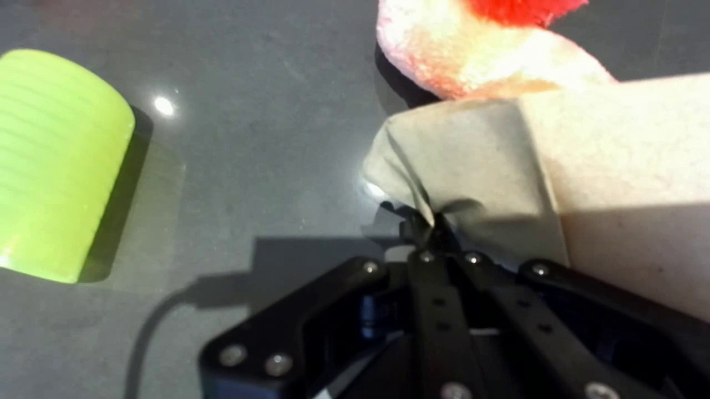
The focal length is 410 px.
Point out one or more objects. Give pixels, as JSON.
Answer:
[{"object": "brown paper", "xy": [471, 144]}]

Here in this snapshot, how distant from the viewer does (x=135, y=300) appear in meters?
0.20

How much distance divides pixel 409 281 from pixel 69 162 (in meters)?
0.15

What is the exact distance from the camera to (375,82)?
0.752 feet

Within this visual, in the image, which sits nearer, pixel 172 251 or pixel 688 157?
pixel 688 157

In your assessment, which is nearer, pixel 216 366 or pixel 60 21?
pixel 216 366

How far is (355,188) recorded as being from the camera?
210 millimetres

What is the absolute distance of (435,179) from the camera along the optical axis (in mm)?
148

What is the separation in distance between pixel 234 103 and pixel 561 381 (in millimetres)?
208

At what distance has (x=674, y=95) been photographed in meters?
0.11

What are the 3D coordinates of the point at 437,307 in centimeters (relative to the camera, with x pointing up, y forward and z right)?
(-2.5, 9.6, 1.9)

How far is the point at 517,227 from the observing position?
0.13m

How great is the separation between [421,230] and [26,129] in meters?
0.16

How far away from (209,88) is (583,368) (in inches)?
8.83

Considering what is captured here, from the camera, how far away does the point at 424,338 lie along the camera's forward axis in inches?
3.31

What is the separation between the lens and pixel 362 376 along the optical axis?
84 millimetres

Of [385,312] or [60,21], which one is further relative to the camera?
[60,21]

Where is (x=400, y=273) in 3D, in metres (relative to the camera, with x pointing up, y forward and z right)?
(-0.023, 0.127, 0.014)
